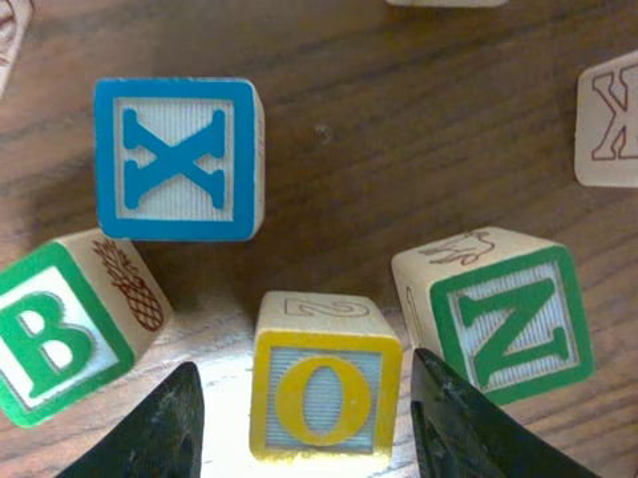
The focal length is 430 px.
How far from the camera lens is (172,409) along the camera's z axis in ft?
0.243

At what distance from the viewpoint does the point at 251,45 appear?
107 mm

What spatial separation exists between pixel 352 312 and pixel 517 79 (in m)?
0.073

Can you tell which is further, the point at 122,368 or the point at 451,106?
the point at 451,106

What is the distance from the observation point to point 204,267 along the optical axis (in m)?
0.113

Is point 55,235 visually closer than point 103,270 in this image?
No

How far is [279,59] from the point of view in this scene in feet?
0.352

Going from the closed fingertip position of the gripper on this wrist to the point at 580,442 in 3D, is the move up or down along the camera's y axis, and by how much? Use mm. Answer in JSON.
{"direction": "down", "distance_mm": 25}

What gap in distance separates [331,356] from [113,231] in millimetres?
49

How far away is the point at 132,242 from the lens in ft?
0.362

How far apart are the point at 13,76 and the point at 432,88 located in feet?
0.346

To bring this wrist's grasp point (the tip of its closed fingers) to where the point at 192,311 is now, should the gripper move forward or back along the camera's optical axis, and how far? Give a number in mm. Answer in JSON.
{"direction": "forward", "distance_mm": 19}

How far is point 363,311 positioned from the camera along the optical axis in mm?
103

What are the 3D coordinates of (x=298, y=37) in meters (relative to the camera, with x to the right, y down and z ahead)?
(-0.005, -0.050, 0.107)

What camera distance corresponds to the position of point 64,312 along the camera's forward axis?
0.082 meters

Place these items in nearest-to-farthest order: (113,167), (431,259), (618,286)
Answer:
(113,167), (431,259), (618,286)

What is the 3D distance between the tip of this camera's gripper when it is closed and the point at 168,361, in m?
0.041

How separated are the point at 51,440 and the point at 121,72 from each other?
10.2cm

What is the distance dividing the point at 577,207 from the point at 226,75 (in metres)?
0.099

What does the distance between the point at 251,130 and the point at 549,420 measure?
0.117 metres

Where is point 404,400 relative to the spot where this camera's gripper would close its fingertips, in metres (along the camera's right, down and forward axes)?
(0.030, 0.011, 0.028)

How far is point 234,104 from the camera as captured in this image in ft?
0.258

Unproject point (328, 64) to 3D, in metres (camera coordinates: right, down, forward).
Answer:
(0.002, -0.044, 0.109)

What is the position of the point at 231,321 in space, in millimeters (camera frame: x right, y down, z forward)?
(-24, 22, 115)

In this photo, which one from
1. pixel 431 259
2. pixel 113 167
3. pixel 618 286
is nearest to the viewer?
pixel 113 167

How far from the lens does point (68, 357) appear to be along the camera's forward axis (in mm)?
83
